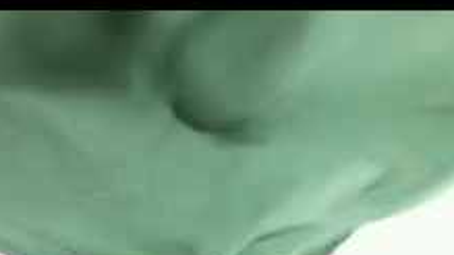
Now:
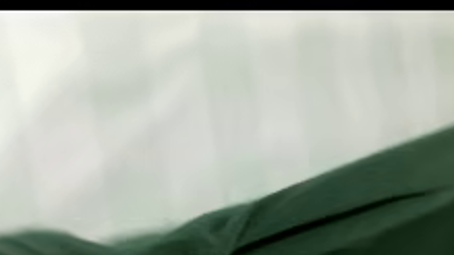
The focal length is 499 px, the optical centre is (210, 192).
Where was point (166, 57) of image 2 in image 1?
out of view
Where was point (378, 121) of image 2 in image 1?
out of view
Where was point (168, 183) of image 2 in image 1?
out of view
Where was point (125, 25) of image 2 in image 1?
out of view
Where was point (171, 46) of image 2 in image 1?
out of view
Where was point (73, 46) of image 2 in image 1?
out of view
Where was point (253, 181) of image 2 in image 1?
out of view
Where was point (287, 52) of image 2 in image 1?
out of view
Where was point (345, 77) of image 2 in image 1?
out of view
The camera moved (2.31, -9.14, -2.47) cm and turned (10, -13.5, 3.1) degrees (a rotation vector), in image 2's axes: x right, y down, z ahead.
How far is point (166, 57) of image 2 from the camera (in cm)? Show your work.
Same point in image 1: out of view, so can't triangulate
Depth by eye ~ 31.3 cm
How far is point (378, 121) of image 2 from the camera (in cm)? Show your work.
Same point in image 1: out of view, so can't triangulate
Depth by eye ~ 40.3 cm
